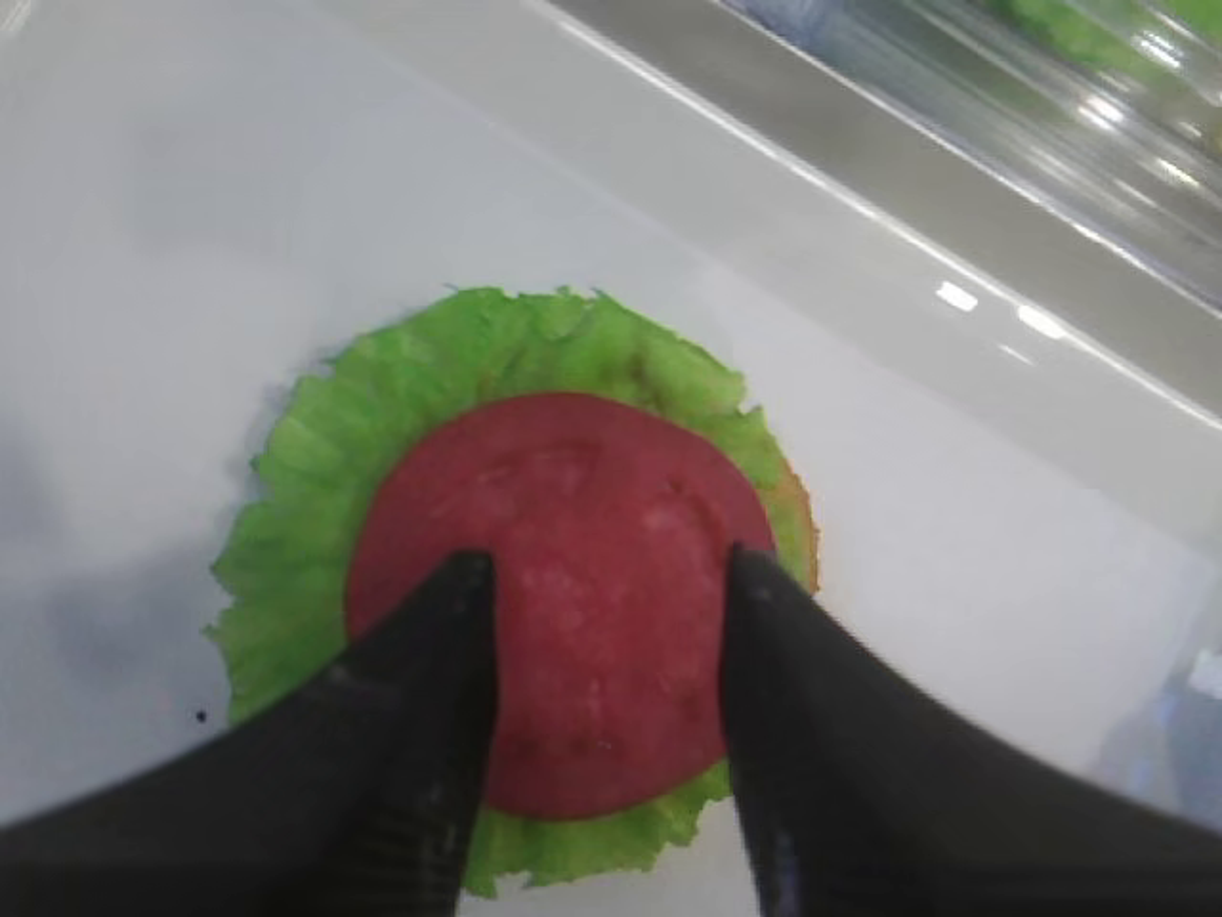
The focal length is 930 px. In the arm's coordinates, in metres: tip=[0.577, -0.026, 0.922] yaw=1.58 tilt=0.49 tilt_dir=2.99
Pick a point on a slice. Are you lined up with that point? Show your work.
Slice: at (575, 535)
Going straight down, the gripper lands at: (591, 597)
Offset right in the picture ≈ -0.003 m
Offset up in the picture ≈ 0.011 m
Picture right, in the arm's axes = (cos(yaw), sin(yaw)) = (cos(1.58), sin(1.58)) = (-0.009, 1.000)
Picture up, in the arm's axes = (-sin(yaw), cos(yaw)) = (-1.000, -0.009)
Move = offset right × picture right + offset up × picture up = -0.003 × (-0.009, 1.000) + 0.011 × (-1.000, -0.009) = (-0.011, -0.003) m
Target = tip + move = (0.577, -0.026) + (-0.011, -0.003) = (0.566, -0.029) m
Distance to move = √((-0.011)² + (-0.003)²) = 0.011 m
Lined up (within 0.02 m)? 0.011 < 0.02, so yes
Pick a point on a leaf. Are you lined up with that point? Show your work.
Leaf: at (304, 516)
Going straight down, the gripper lands at: (591, 597)
Offset right in the picture ≈ -0.055 m
Offset up in the picture ≈ 0.014 m
Picture right, in the arm's axes = (cos(yaw), sin(yaw)) = (cos(1.58), sin(1.58)) = (-0.009, 1.000)
Picture up, in the arm's axes = (-sin(yaw), cos(yaw)) = (-1.000, -0.009)
Move = offset right × picture right + offset up × picture up = -0.055 × (-0.009, 1.000) + 0.014 × (-1.000, -0.009) = (-0.014, -0.055) m
Target = tip + move = (0.577, -0.026) + (-0.014, -0.055) = (0.563, -0.081) m
Distance to move = √((-0.014)² + (-0.055)²) = 0.057 m
Lined up (within 0.02 m)? 0.057 ≥ 0.02, so no
